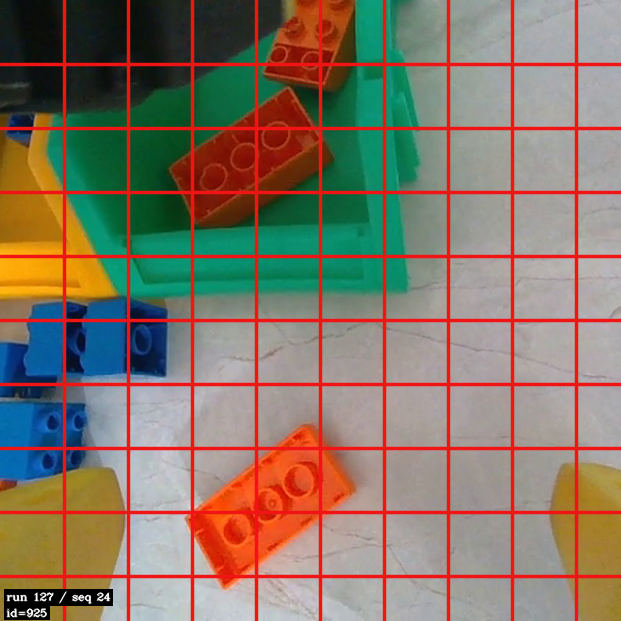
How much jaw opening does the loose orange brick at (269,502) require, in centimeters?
3.1cm.
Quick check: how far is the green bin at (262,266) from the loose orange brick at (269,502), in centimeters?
9.3cm.
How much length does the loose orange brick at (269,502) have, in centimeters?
6.5cm.
